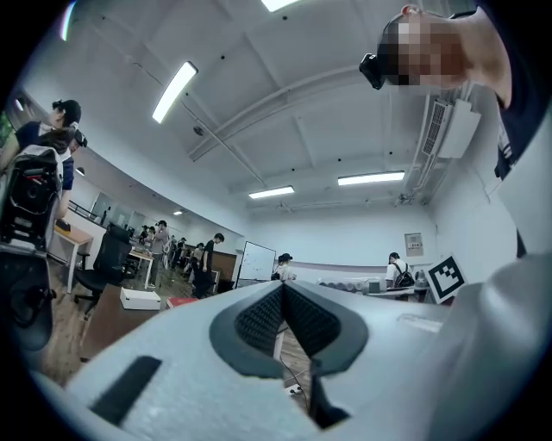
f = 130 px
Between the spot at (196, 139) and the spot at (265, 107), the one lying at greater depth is the spot at (196, 139).
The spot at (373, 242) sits 2.77 m from the camera.
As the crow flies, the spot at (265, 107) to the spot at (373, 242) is 3.70 m.
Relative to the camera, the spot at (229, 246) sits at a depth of 5.02 m.
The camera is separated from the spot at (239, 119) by 2.02 m.
